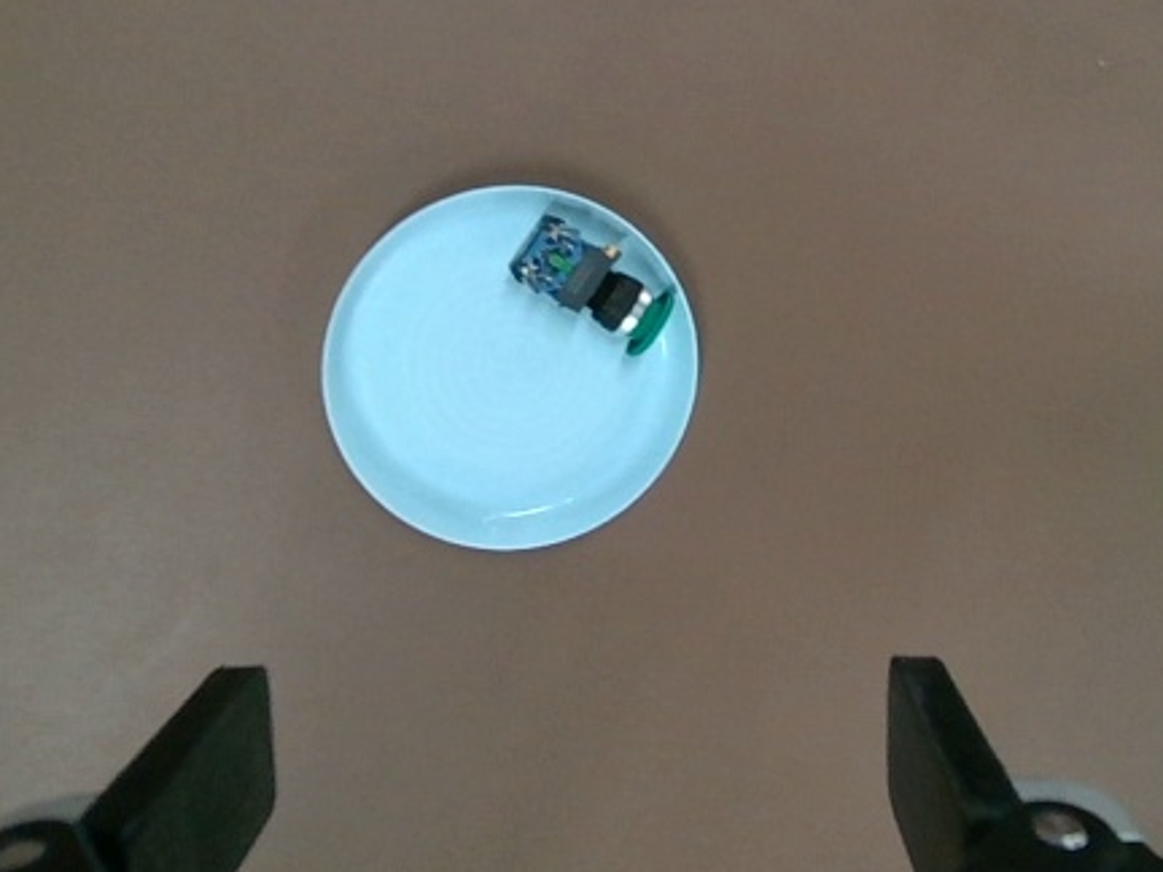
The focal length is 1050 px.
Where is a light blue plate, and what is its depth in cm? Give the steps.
Location: (502, 423)
Endpoints: (324, 367), (695, 367)
Size in pixels = 695 − 324 = 371 px
True size ≈ 18.3 cm
Depth = focal length × true size ÷ size in pixels = 1050 × 18.3 ÷ 371 = 51.8 cm
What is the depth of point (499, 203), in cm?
50.8
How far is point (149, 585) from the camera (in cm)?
50.4
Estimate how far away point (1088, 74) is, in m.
0.58
